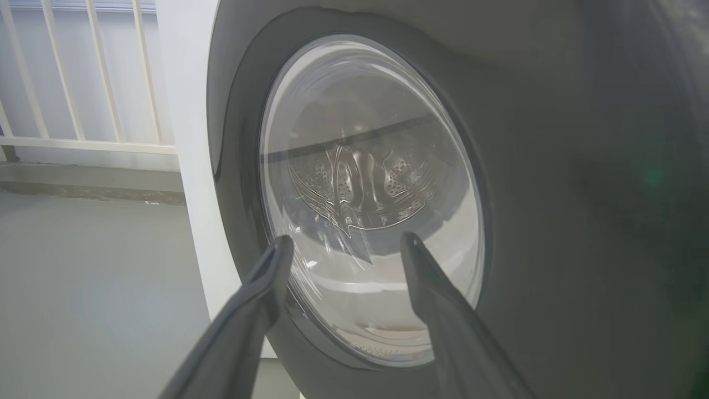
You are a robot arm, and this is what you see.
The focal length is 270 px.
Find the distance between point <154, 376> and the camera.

Approximately 52.4 cm.

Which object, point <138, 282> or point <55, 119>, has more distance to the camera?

Point <55, 119>.

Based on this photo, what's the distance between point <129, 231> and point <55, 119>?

Approximately 60.5 cm.

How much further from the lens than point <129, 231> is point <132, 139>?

Approximately 15.8 cm.

